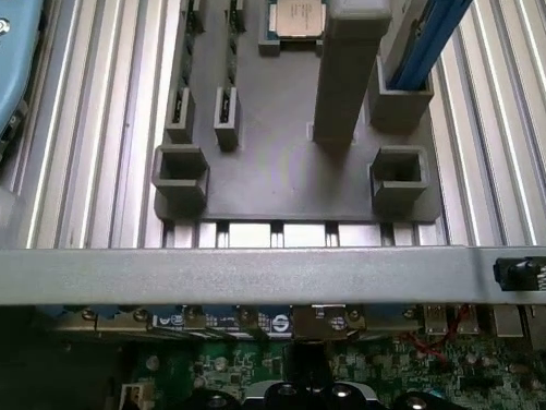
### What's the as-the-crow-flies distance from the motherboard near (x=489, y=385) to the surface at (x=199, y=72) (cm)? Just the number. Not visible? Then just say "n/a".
30.1

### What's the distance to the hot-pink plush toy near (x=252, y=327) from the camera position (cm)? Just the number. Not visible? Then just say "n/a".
n/a

